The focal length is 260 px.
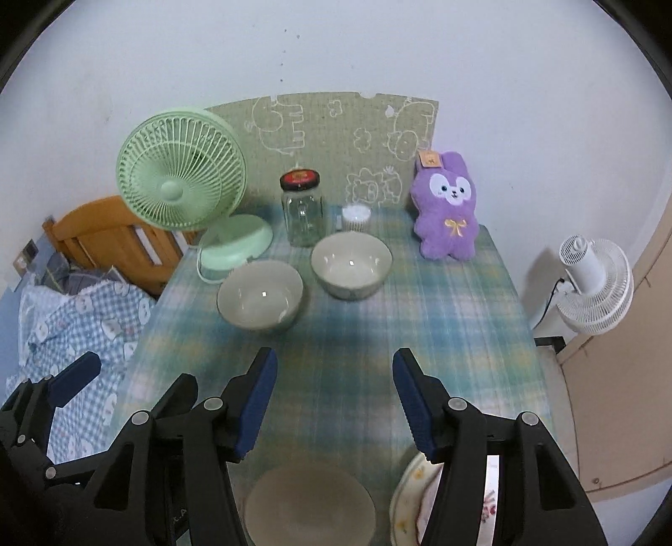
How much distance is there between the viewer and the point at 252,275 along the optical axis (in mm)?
378

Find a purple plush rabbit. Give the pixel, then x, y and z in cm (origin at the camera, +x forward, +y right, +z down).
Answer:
(447, 206), at (42.3, 20.6, -14.7)

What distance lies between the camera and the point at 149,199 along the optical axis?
0.294 metres

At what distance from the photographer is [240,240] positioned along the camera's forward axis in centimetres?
49.3

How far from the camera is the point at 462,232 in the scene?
433mm

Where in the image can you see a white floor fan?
(594, 286)

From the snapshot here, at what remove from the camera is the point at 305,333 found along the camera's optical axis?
1.239 feet

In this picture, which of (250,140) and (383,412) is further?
(250,140)

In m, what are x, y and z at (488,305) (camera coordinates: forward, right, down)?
(0.399, 0.271, 0.031)

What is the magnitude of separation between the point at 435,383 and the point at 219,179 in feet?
1.129

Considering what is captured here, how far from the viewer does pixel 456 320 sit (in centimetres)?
38.3

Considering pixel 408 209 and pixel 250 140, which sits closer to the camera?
pixel 250 140

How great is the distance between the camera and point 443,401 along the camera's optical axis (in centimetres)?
7.8

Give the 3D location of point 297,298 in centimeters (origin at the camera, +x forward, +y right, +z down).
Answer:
(34.5, -4.9, 1.5)

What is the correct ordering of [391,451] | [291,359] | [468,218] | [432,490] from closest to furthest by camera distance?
[432,490]
[391,451]
[291,359]
[468,218]

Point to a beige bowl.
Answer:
[310, 502]

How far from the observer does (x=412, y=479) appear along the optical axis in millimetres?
207

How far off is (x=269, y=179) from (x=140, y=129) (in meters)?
0.335

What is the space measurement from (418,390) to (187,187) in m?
0.354

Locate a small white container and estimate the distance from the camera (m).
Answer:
(356, 216), 0.448 m

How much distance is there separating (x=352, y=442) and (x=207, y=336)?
269mm
